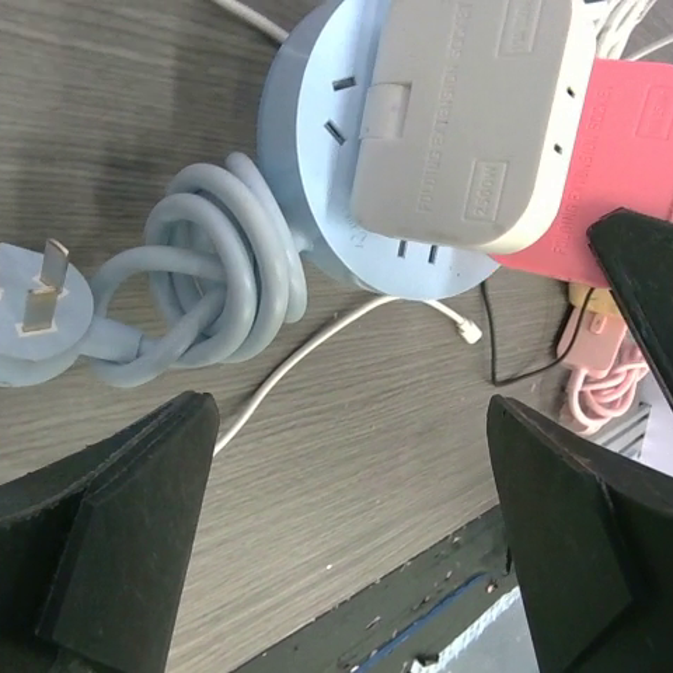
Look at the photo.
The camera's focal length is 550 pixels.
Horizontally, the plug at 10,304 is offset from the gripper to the left.
